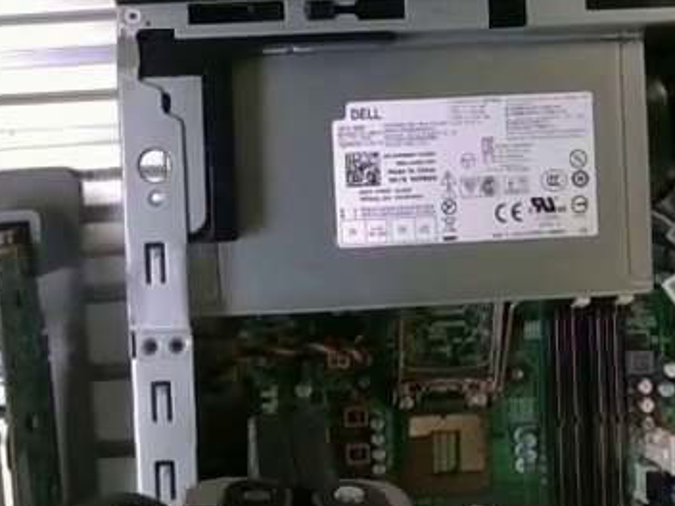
What's the straight distance from the spot at x=58, y=0 over to the ram seen at x=23, y=380? I need it in inches. Format: JSON
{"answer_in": 7.2}
The spot at x=246, y=94 or the ram seen at x=23, y=380, farther from camera? Format: JSON
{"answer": "ram seen at x=23, y=380"}
Of the spot at x=58, y=0 and the spot at x=395, y=257, which one is farther from the camera? Format: JSON
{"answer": "spot at x=58, y=0"}
